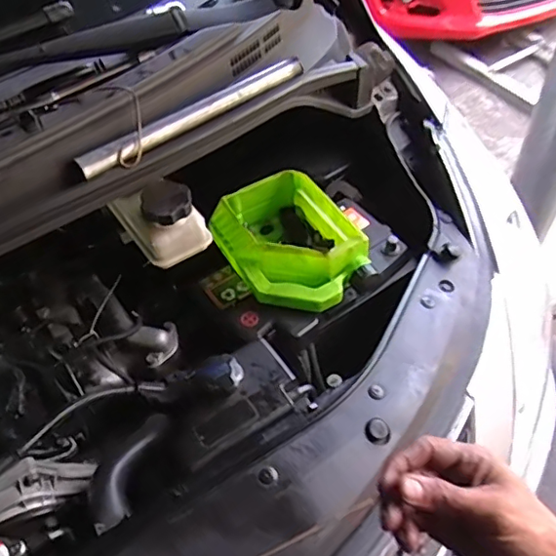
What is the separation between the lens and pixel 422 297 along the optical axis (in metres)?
0.736

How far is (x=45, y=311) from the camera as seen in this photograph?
2.809ft

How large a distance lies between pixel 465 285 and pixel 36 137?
0.550 meters

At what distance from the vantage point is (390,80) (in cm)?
89.5

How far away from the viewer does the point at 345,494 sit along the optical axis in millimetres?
570

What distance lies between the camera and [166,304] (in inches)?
35.39

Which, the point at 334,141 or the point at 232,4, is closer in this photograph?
the point at 232,4

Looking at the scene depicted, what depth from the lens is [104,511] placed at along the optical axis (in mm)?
600

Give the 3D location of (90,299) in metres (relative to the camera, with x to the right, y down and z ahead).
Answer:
(-0.292, 0.034, 0.864)

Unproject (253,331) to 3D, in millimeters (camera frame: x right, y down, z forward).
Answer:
(-32, 68, 717)

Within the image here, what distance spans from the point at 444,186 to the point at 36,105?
54.8cm

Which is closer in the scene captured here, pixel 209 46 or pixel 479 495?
pixel 479 495

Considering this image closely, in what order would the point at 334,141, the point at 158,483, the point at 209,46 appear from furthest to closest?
1. the point at 334,141
2. the point at 158,483
3. the point at 209,46

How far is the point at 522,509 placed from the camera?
0.386m

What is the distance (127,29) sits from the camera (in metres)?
0.687

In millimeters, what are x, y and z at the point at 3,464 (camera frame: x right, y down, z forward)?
(-313, 213, 625)

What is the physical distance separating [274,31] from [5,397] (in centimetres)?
59.7

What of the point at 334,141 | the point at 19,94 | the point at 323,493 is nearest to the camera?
the point at 323,493

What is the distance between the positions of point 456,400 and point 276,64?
1.548 ft

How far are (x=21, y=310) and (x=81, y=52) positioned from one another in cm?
40.1

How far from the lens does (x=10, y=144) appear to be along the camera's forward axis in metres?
0.584

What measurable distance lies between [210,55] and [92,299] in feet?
1.326

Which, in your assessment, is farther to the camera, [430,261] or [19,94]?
[430,261]
